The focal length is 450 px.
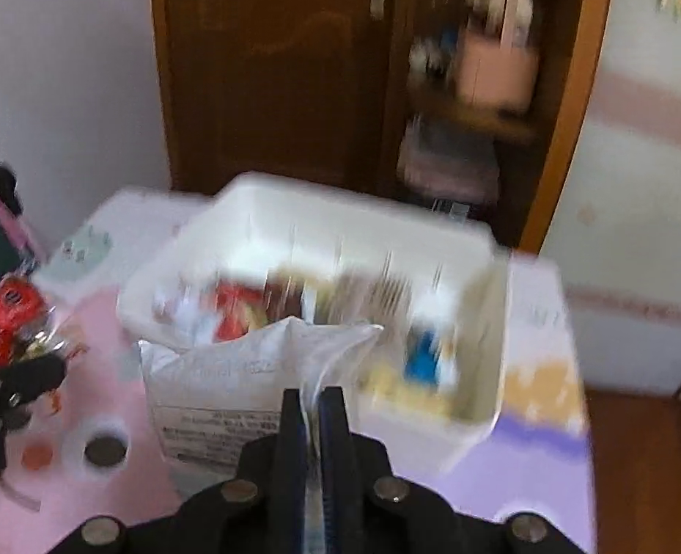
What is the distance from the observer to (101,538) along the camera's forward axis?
61mm

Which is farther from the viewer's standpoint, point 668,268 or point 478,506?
point 668,268

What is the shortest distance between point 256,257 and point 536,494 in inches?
15.77

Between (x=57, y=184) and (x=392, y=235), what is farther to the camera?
(x=57, y=184)

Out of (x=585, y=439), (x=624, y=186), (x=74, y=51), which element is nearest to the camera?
(x=585, y=439)

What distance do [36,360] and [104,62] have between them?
1.371 meters

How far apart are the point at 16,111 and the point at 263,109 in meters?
0.881

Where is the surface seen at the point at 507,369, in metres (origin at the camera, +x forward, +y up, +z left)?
(0.430, -0.093, -0.172)

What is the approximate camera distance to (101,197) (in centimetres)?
132.5

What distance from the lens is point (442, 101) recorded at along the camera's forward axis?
95.3cm

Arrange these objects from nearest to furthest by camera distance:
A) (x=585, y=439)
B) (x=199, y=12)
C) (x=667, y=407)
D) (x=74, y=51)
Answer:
(x=585, y=439) < (x=74, y=51) < (x=667, y=407) < (x=199, y=12)

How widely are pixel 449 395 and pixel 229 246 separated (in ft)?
0.983

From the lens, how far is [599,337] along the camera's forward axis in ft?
3.617

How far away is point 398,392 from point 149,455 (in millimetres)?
214

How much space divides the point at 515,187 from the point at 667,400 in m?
0.963

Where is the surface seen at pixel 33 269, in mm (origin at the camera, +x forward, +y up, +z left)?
(693, 16, 569)

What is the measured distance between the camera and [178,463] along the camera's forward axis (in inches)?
5.85

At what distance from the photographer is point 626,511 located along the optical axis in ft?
3.031

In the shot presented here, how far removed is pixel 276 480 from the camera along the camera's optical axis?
8.5 cm

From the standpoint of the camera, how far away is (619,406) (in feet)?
3.890

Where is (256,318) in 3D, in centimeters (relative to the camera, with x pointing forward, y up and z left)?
(38.1, -3.6, 7.2)

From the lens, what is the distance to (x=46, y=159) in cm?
102.8
